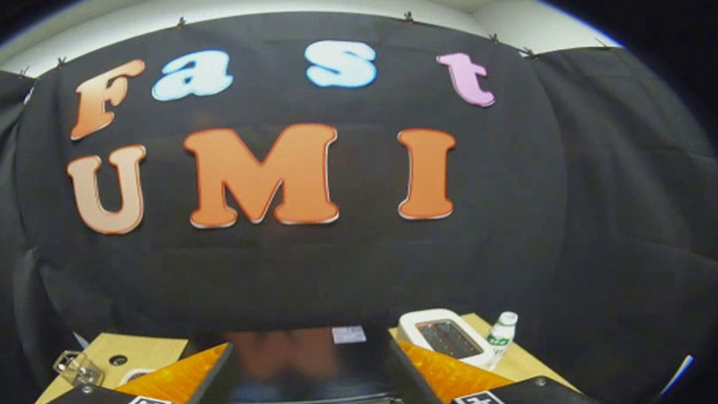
Please give distance of the spot at <185, 212> from the spot at <336, 388>. Report lengths in centimetres. Round it. Tell me briefly.
~57 centimeters
The spot at <108, 152> vs the spot at <206, 374>: how much deeper into the scene is the first? Report lengths in centimetres. Round it. Tell me briefly.
Close to 45 centimeters.
depth from camera for the spot at <185, 212>
Report lengths in centimetres. Round it. Tell me briefly.
It's about 62 centimeters away.
Out of the spot at <330, 376> and the spot at <229, 302>, which is closer in? Tell me briefly.
The spot at <330, 376> is in front.
Does the camera see the spot at <301, 207> from a shorter distance than the spot at <336, 388>? Return a boolean.
false
